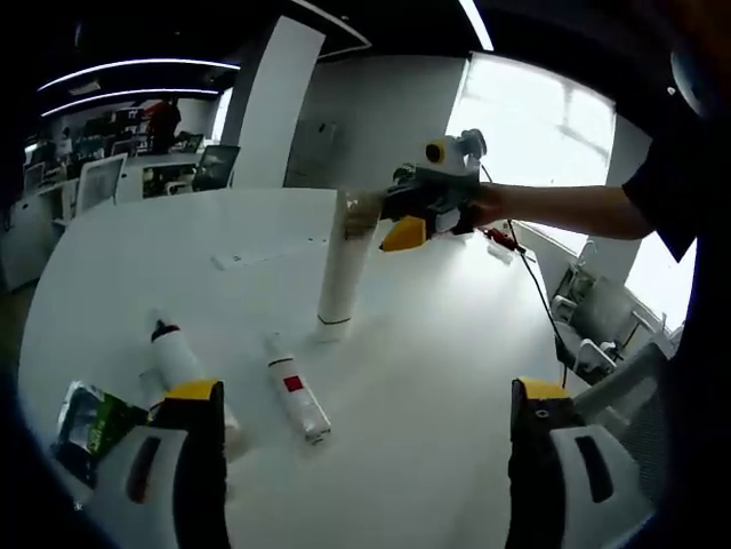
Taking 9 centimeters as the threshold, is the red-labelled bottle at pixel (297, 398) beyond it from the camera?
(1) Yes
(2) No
1
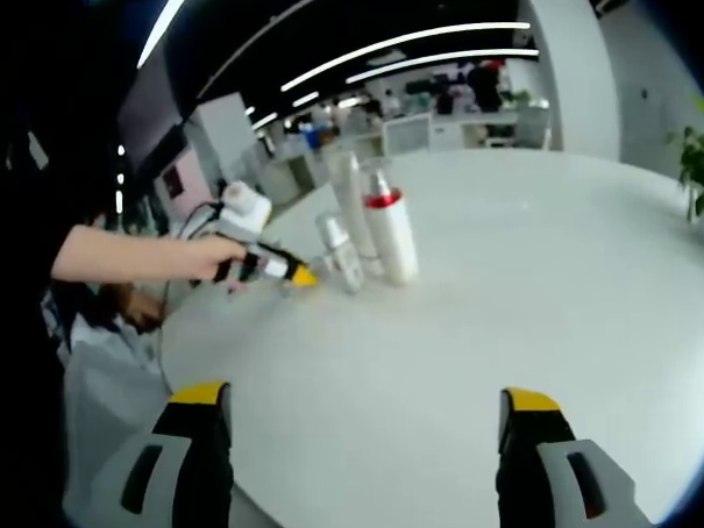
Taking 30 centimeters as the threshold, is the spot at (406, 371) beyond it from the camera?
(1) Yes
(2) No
2
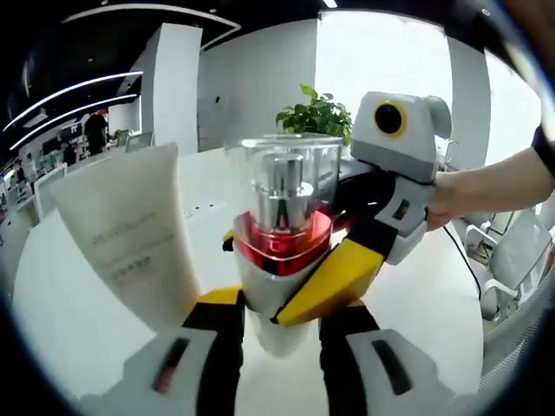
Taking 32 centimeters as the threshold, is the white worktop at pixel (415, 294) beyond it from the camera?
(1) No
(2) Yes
1
